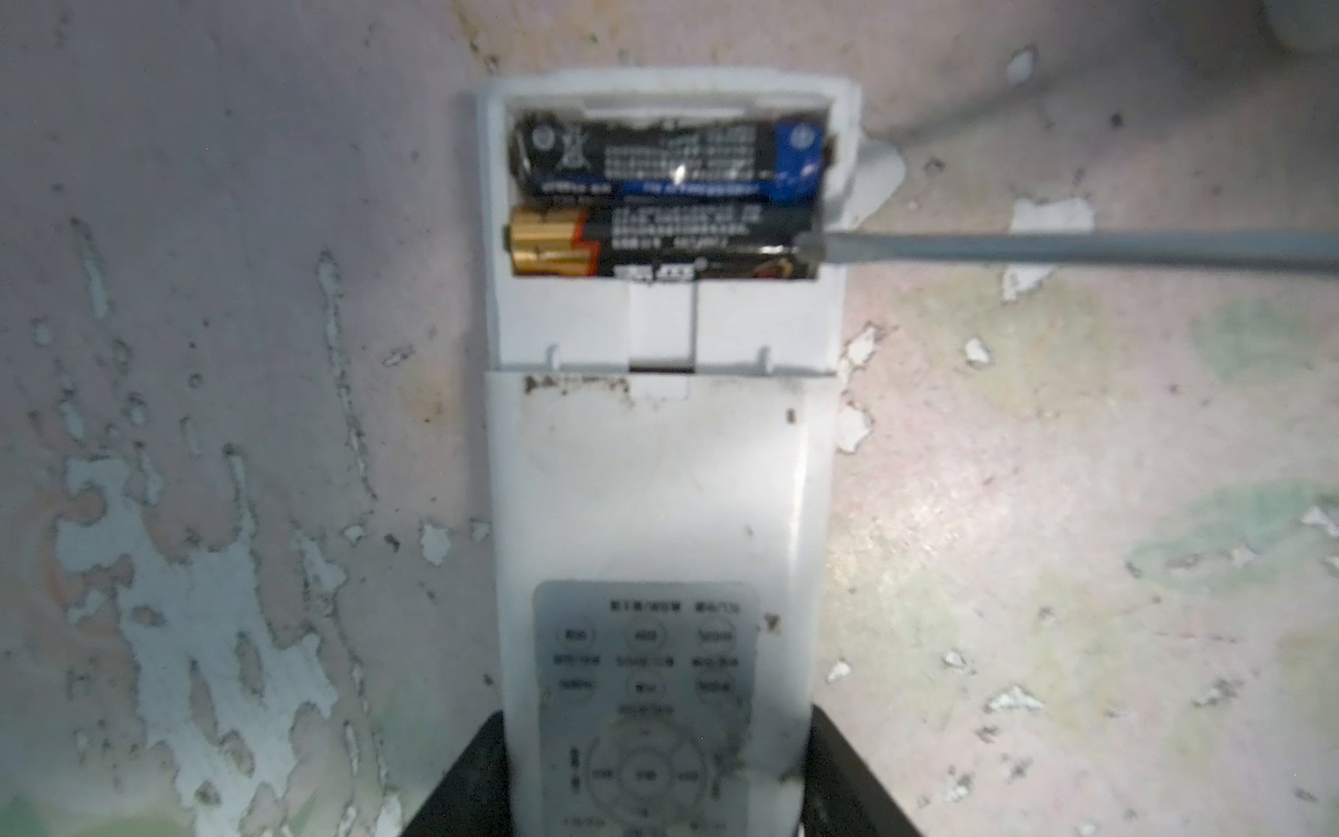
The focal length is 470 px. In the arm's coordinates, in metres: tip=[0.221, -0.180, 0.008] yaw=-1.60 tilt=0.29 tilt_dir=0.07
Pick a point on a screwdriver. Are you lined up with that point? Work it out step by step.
Screwdriver: pixel (1051, 250)
Where the gripper would land: (647, 715)
Error right in the image ~ 0.067 m
Error up in the image ~ 0.085 m
Image right, in the arm's axes = (cos(yaw), sin(yaw)) = (cos(-1.60), sin(-1.60)) = (-0.029, -1.000)
Image up, in the arm's axes = (-sin(yaw), cos(yaw)) = (1.000, -0.029)
Move = error right * image right + error up * image up = 0.067 * (-0.029, -1.000) + 0.085 * (1.000, -0.029) = (0.083, -0.069) m
Goal = tip + move = (0.221, -0.180) + (0.083, -0.069) = (0.304, -0.249) m
Length of the move = sqrt(0.083**2 + (-0.069)**2) = 0.108 m
Lined up (within 0.02 m)? 0.108 >= 0.02, so no
